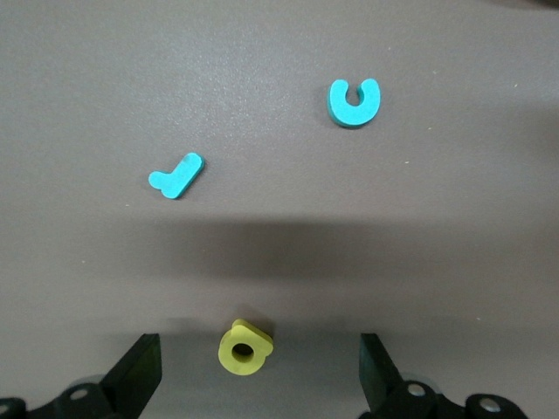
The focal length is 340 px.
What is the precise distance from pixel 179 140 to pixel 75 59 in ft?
0.194

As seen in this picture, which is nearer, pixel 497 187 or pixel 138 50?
pixel 138 50

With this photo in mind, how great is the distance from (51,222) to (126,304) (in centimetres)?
5.4

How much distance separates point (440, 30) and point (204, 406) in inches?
9.06

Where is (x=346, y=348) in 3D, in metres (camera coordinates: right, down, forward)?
(0.035, 0.074, 0.184)

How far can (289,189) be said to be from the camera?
17.1 centimetres

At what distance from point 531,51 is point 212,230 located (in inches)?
7.28

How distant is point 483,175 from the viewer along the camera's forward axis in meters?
0.177

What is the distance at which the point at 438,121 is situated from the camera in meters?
0.172

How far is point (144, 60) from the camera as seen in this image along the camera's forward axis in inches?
6.23

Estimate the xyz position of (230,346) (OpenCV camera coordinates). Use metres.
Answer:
(-0.027, 0.068, 0.172)

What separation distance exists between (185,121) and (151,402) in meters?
0.149

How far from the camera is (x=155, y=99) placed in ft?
0.527

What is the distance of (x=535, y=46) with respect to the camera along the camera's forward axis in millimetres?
170

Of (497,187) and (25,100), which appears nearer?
(25,100)

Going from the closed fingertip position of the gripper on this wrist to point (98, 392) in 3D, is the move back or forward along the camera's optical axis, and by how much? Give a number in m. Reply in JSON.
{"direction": "back", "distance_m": 0.060}

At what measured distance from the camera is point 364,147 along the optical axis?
0.171m

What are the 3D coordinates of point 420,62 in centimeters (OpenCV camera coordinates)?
(6.9, -7.5, 16.7)

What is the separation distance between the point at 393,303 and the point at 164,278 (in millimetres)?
121

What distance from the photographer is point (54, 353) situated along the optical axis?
0.172 m

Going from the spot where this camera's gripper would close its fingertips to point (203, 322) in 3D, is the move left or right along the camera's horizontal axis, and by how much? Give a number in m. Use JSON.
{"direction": "left", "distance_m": 0.031}

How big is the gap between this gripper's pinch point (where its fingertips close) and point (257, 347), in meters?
0.012

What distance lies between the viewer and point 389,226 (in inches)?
6.96

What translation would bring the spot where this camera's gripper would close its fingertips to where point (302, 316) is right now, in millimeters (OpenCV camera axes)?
(21, -7, 16)
